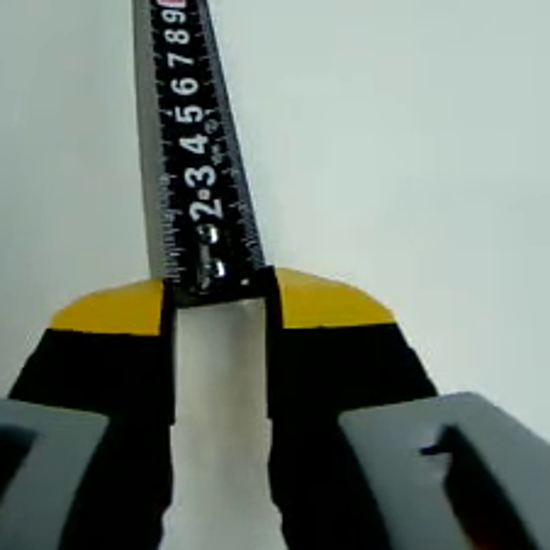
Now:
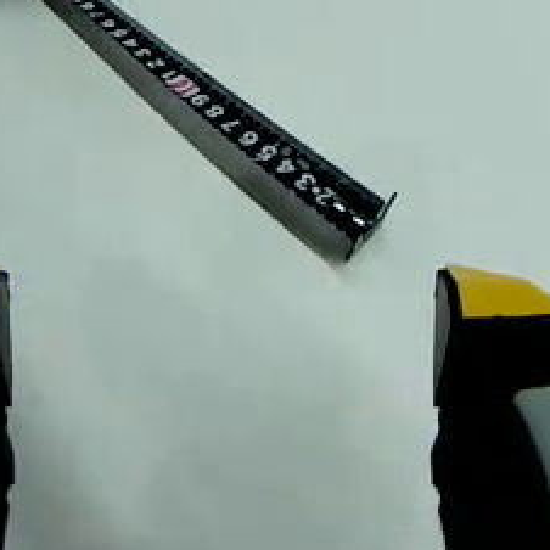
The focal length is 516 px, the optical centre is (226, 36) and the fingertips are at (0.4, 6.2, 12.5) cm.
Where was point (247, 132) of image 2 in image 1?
[188, 78]
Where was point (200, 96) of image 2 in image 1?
[178, 12]
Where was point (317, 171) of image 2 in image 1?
[223, 173]
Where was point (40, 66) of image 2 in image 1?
out of view
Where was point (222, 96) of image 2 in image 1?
[200, 25]
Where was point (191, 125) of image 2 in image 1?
[142, 38]
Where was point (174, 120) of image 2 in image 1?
[136, 26]
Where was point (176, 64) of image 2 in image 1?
out of view
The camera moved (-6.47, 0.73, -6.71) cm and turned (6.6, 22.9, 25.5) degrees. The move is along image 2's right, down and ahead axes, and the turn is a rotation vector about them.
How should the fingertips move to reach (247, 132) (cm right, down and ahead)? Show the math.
Same point in image 1: (188, 78)
Lens distortion: small
With the camera's turn undone = (188, 78) rotated by (-6.6, -22.9, -25.5) degrees = (7, 209)
Parallax in x = 7 - 247 = -240 px
Pixels from centre = 7 - 226 = -219 px
Depth = (focal length * move right - pixels from centre * move ahead) / parallax = (516 * (-6.47) - (-219) * (-6.71)) / (-240) = (-3338.52 - 1469.49) / (-240) = -4808.01 / (-240) = 20.0 cm
Right of the camera = (x - centre x) * depth / focal length = (247 - 226) * 20.0 / 516 = 0.8 cm
Down from the camera = (y - centre y) * depth / focal length = (132 - 36) * 20.0 / 516 = 3.7 cm
From the fingertips = (right, down, depth) - fingertips = (0.8, 3.7, 20.0) - (0.4, 6.2, 12.5) = (0.4, -2.5, 7.5) cm
If I closed now, would that point be between the fingertips? no
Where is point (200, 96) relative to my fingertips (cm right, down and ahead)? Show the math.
Same point in image 1: (178, 12)
Lens distortion: small
With the camera's turn undone = (178, 12) rotated by (-6.6, -22.9, -25.5) degrees = (-37, 147)
Parallax in x = -37 - 200 = -237 px
Pixels from centre = -37 - 226 = -263 px
Depth = (focal length * move right - pixels from centre * move ahead) / parallax = (516 * (-6.47) - (-263) * (-6.71)) / (-237) = (-3338.52 - 1764.73) / (-237) = -5103.25 / (-237) = 21.5 cm
Right of the camera = (x - centre x) * depth / focal length = (200 - 226) * 21.5 / 516 = -1.1 cm
Down from the camera = (y - centre y) * depth / focal length = (96 - 36) * 21.5 / 516 = 2.5 cm
From the fingertips = (right, down, depth) - fingertips = (-1.1, 2.5, 21.5) - (0.4, 6.2, 12.5) = (-1.5, -3.7, 9.0) cm
If I closed now, would that point be between the fingertips? no
